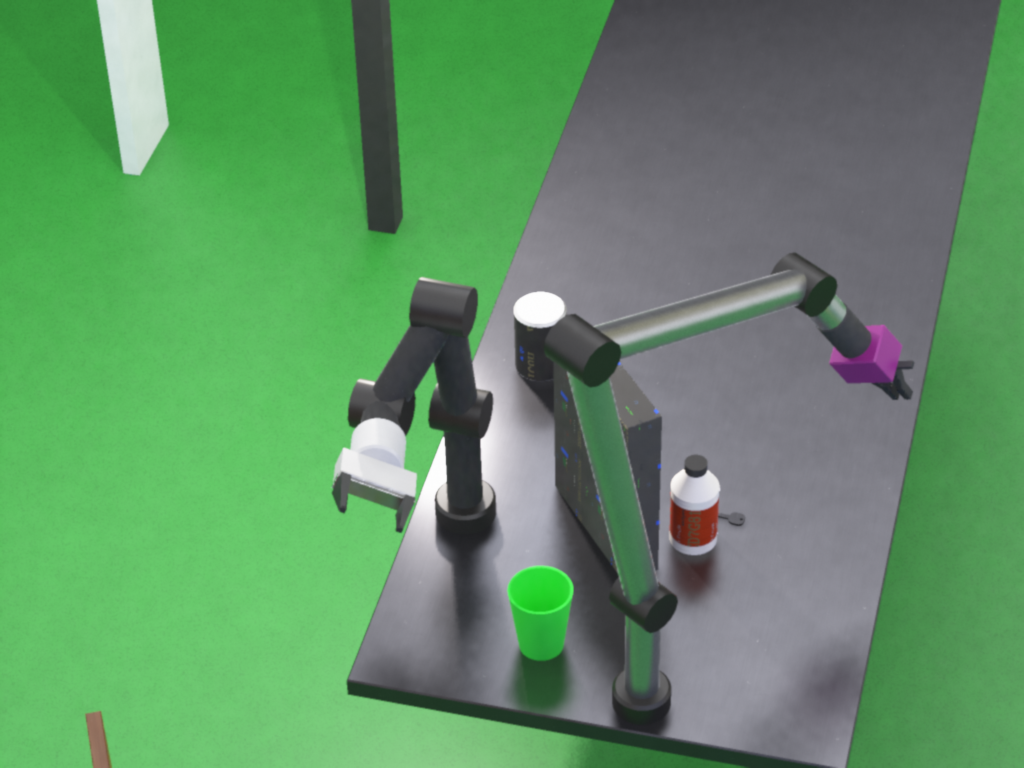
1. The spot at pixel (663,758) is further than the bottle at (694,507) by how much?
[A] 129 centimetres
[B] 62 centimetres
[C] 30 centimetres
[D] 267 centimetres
B
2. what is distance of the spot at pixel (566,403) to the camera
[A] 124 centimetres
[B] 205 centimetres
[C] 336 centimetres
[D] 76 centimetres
C
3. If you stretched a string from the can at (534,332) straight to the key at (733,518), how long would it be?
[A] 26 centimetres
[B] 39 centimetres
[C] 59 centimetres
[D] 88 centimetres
B
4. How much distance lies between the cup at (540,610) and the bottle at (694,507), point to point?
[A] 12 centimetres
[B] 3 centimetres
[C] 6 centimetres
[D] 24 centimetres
D
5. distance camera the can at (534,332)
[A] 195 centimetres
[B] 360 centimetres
B
